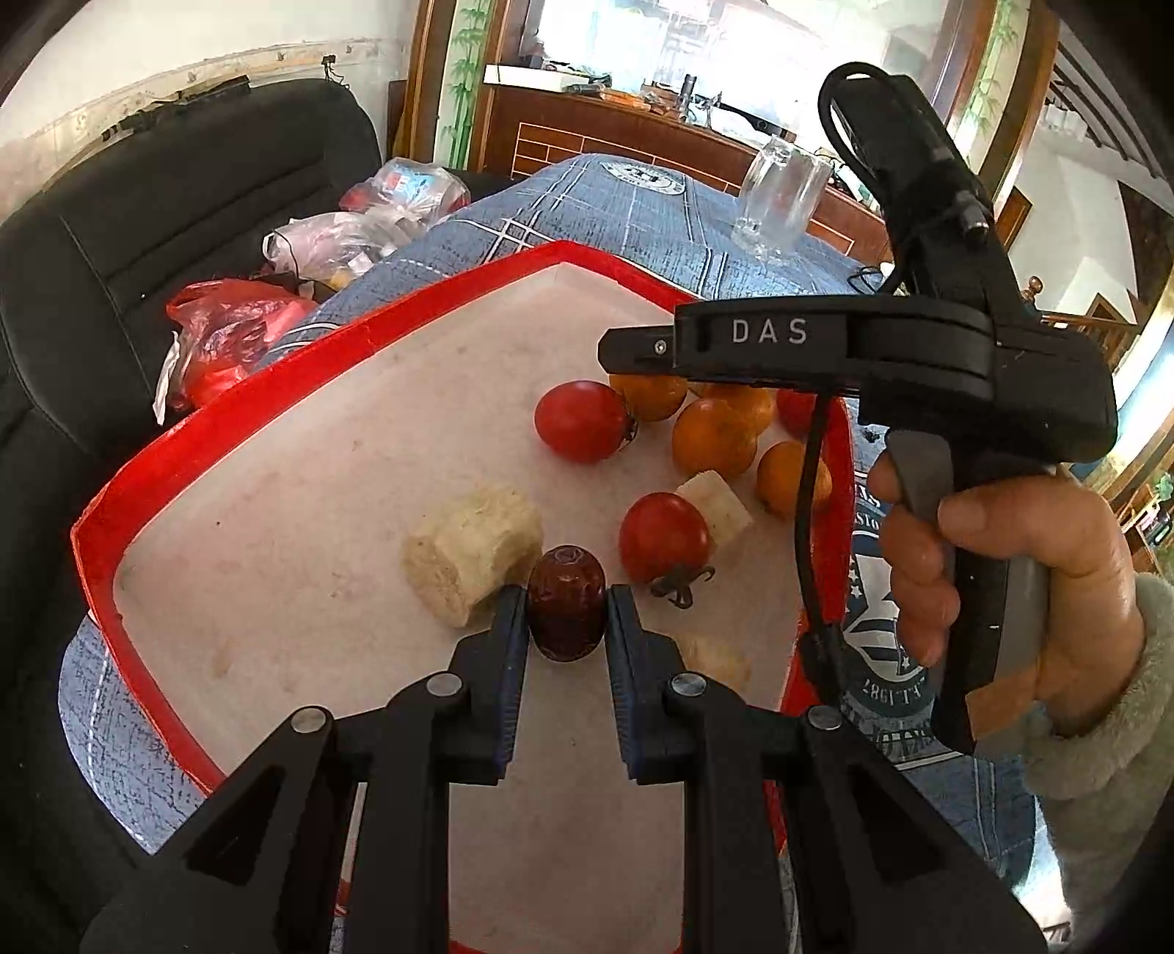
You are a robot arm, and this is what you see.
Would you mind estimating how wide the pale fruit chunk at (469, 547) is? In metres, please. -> 0.025m
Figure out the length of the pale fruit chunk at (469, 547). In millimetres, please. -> 41mm
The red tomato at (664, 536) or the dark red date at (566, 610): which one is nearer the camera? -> The dark red date
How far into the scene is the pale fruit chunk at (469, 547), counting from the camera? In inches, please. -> 4.4in
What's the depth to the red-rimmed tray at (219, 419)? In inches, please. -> 4.6in
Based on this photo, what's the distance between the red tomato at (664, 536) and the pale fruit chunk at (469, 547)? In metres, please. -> 0.057m
